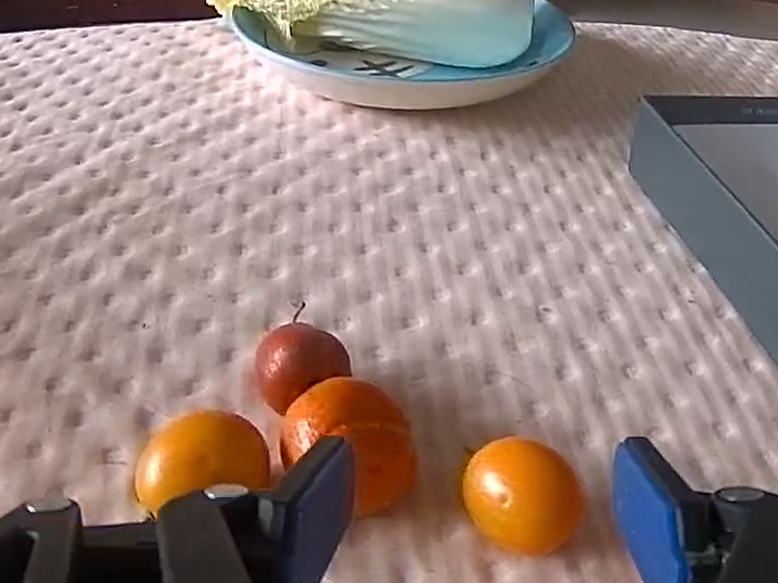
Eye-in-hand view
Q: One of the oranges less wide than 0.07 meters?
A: Yes
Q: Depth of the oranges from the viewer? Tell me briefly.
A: Roughly 0.208 meters.
